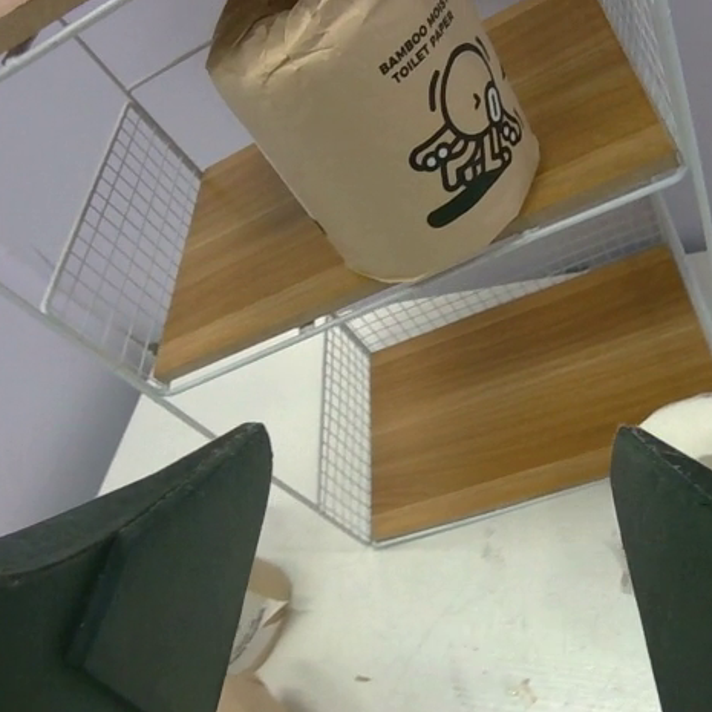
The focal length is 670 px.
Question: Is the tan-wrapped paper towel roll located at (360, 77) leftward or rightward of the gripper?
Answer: Left.

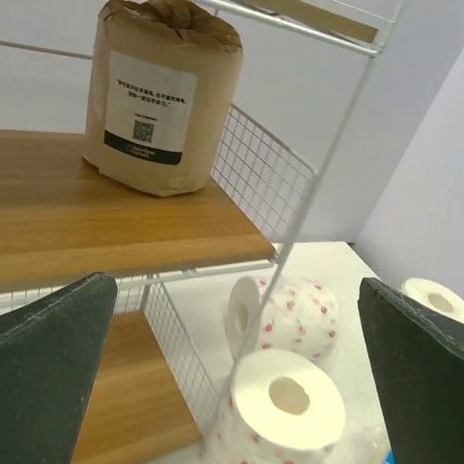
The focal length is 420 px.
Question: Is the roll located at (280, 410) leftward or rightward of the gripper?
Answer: Right.

